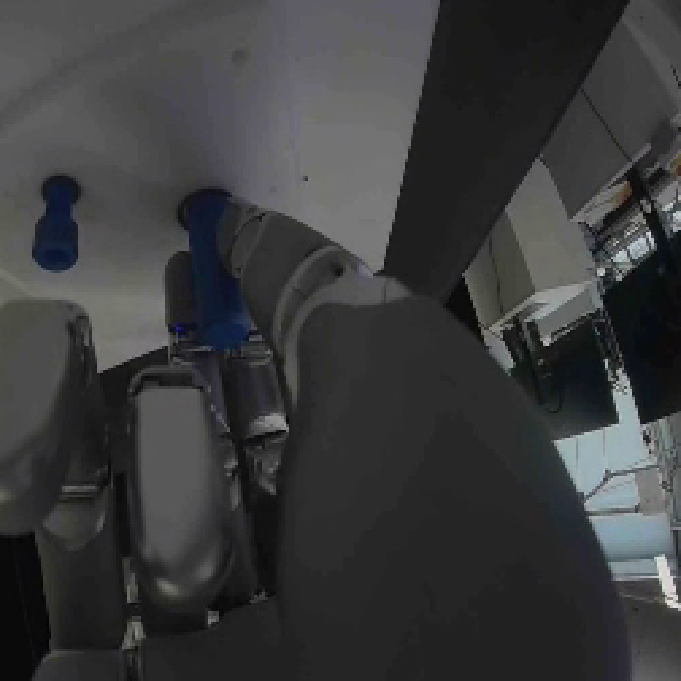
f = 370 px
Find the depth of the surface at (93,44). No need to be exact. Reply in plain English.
The range from the camera to the surface at (93,44) is 7 centimetres.
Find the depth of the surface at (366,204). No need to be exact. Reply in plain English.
The range from the camera to the surface at (366,204) is 17 centimetres.
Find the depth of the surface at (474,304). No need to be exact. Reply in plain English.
The range from the camera to the surface at (474,304) is 145 centimetres.
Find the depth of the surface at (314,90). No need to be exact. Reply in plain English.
The range from the camera to the surface at (314,90) is 11 centimetres.
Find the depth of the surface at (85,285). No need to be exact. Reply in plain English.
The range from the camera to the surface at (85,285) is 13 centimetres.
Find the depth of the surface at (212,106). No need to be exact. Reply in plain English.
The range from the camera to the surface at (212,106) is 9 centimetres.
